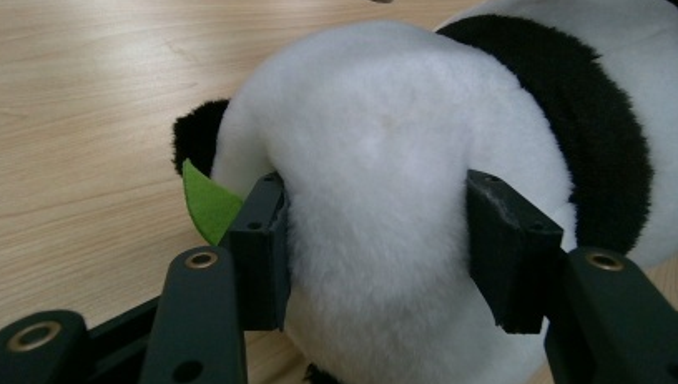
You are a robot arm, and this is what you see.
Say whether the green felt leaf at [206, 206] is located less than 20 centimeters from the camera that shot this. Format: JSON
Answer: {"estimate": true}
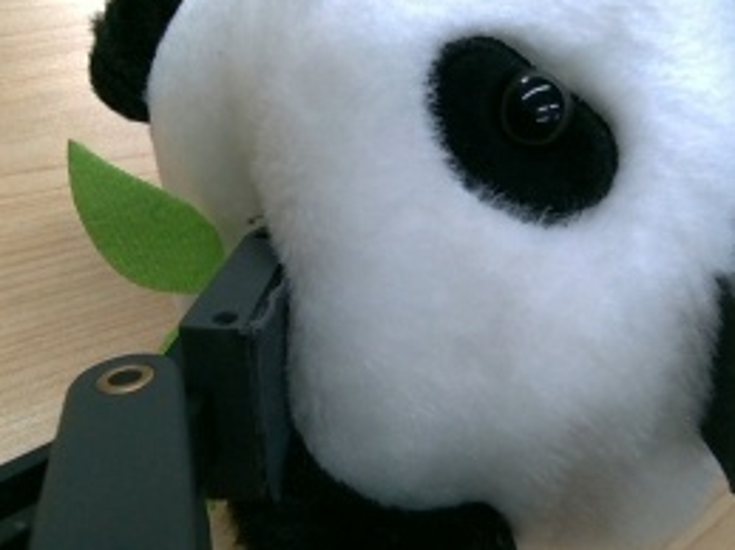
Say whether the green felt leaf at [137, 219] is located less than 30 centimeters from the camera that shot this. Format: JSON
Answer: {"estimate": true}
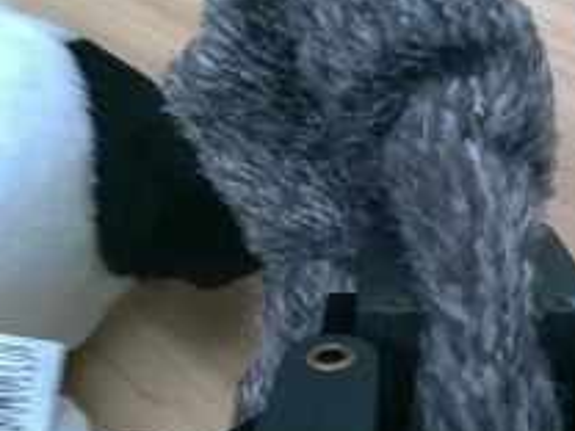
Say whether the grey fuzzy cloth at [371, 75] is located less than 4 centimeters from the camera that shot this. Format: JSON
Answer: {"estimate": false}
